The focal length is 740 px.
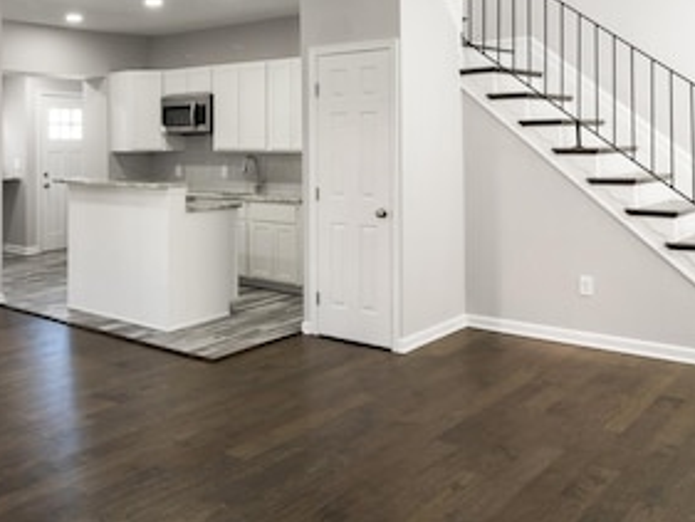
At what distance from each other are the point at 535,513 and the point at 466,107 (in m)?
3.52

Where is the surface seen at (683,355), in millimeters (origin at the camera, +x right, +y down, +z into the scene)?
(2134, 576, 5273)

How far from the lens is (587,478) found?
346cm

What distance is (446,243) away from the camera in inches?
227

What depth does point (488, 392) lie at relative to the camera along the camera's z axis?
455cm

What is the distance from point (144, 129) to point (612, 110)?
496 cm

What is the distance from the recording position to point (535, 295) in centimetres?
579

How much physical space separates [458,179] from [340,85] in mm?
1227

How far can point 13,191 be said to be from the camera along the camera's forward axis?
9.21m

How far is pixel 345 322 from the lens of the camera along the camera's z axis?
5.55 metres

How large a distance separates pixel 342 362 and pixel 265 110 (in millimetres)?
3414

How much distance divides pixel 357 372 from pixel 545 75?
3209mm

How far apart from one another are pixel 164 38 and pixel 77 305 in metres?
4.18

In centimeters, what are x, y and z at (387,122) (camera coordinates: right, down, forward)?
(25, -97, 517)

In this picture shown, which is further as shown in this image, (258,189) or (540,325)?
(258,189)

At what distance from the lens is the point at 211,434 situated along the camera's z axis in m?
3.73

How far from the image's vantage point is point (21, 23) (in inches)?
300

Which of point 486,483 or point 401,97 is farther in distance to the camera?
point 401,97

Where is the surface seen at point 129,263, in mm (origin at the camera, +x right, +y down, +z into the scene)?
(-1757, 15, 5821)

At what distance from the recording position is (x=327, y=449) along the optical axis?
3.63 metres

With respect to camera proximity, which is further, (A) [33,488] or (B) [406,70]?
(B) [406,70]

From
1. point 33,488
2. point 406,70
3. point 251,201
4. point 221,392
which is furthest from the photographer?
point 251,201

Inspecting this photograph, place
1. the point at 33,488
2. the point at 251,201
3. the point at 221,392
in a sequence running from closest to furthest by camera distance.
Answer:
the point at 33,488 → the point at 221,392 → the point at 251,201
